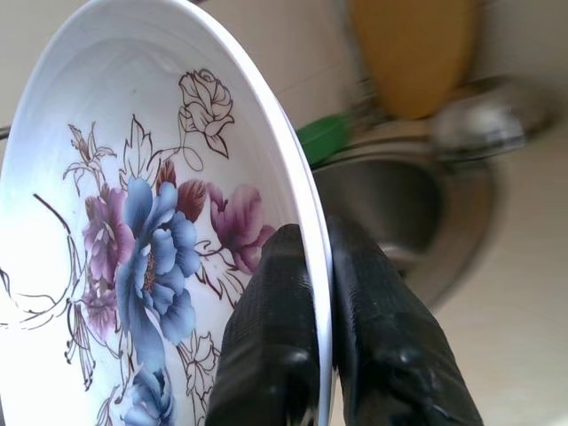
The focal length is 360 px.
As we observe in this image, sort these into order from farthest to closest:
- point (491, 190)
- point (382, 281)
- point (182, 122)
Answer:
1. point (491, 190)
2. point (182, 122)
3. point (382, 281)

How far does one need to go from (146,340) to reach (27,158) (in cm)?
10.6

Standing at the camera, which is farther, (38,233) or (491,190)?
(491,190)

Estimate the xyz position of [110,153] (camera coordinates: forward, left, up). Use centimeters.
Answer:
(16.0, 7.8, 2.5)

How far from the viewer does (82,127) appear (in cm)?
16.5

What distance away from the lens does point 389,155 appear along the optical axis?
0.502 metres

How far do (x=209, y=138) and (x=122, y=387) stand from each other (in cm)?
11.7

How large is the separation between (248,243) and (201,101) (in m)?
0.051

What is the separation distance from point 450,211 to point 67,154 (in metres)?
0.336

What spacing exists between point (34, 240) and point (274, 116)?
0.556 feet

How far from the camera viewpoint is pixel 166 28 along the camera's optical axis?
11.1 centimetres

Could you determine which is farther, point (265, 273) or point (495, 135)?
point (495, 135)

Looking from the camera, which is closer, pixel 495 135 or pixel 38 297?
pixel 38 297

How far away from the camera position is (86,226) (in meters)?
0.177

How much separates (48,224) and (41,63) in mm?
80

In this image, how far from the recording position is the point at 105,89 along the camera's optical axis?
5.92 inches

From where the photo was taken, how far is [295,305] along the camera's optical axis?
0.061m

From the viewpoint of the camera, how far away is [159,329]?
0.469 ft

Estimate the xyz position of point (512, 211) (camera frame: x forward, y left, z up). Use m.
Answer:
(0.294, -0.187, -0.003)

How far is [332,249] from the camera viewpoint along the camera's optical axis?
0.076m

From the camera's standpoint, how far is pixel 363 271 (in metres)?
0.067

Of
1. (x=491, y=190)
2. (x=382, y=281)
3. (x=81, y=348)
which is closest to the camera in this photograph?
(x=382, y=281)

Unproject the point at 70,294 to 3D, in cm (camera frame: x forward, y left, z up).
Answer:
(18.4, 11.0, -4.4)
